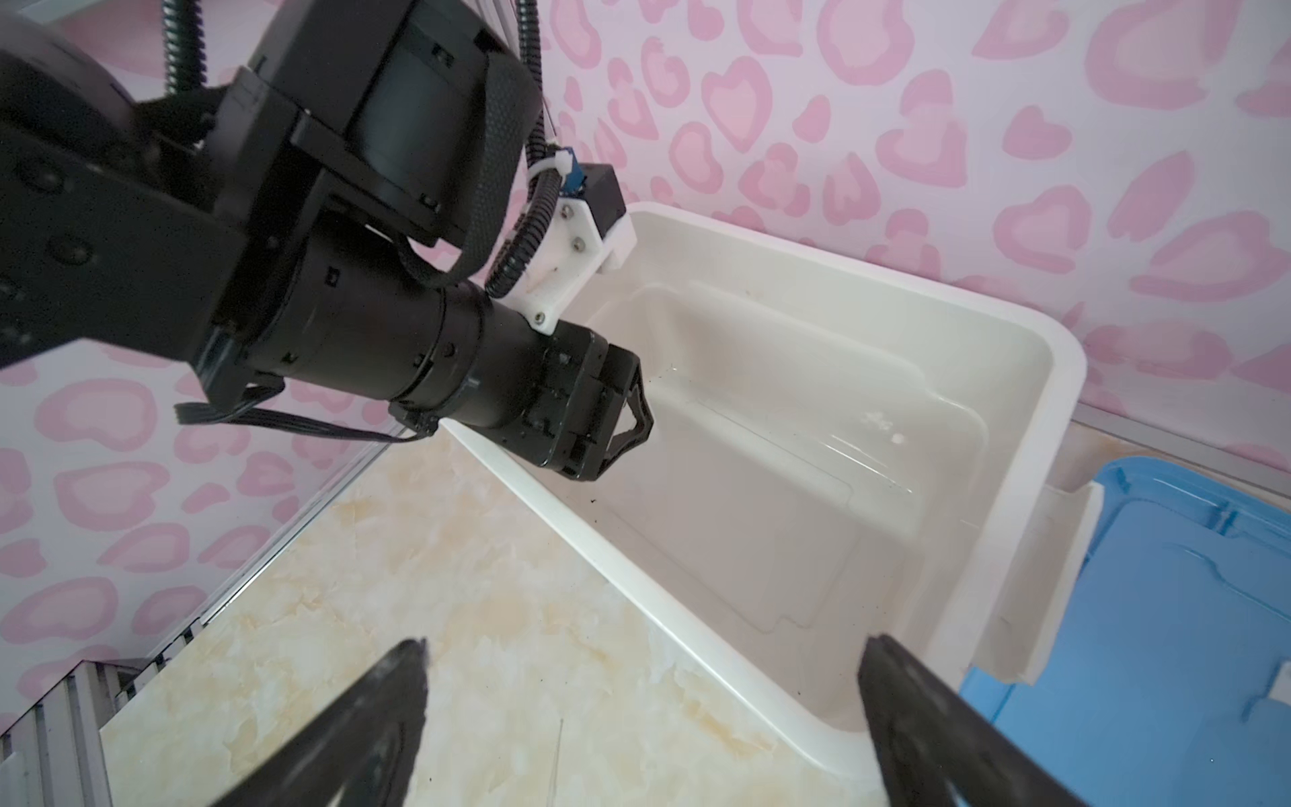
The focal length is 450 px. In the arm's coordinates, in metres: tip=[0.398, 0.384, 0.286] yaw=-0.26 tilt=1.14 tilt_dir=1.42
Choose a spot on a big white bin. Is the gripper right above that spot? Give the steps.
Big white bin: pixel (817, 508)
Going straight down, the gripper lands at: (732, 745)
Gap right in the picture ~ 0.090 m
Gap up in the picture ~ 0.149 m
Picture right, in the arm's axes = (cos(yaw), sin(yaw)) = (cos(-0.26), sin(-0.26)) = (0.966, -0.257)
Picture up, in the arm's axes = (-sin(yaw), cos(yaw)) = (0.257, 0.966)
Move = gap right * picture right + gap up * picture up = 0.090 * (0.966, -0.257) + 0.149 * (0.257, 0.966) = (0.125, 0.121) m
Target = tip + move = (0.398, 0.384) + (0.125, 0.121) = (0.523, 0.505) m
Length of the move = sqrt(0.125**2 + 0.121**2) = 0.174 m
Lined up (within 0.02 m)? 0.174 >= 0.02, so no
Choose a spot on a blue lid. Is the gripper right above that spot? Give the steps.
Blue lid: pixel (1154, 713)
Going straight down, the gripper lands at: (732, 745)
Gap right in the picture ~ 0.247 m
Gap up in the picture ~ 0.010 m
Picture right, in the arm's axes = (cos(yaw), sin(yaw)) = (cos(-0.26), sin(-0.26)) = (0.966, -0.257)
Picture up, in the arm's axes = (-sin(yaw), cos(yaw)) = (0.257, 0.966)
Move = gap right * picture right + gap up * picture up = 0.247 * (0.966, -0.257) + 0.010 * (0.257, 0.966) = (0.241, -0.054) m
Target = tip + move = (0.398, 0.384) + (0.241, -0.054) = (0.639, 0.330) m
Length of the move = sqrt(0.241**2 + (-0.054)**2) = 0.247 m
Lined up (within 0.02 m)? 0.247 >= 0.02, so no
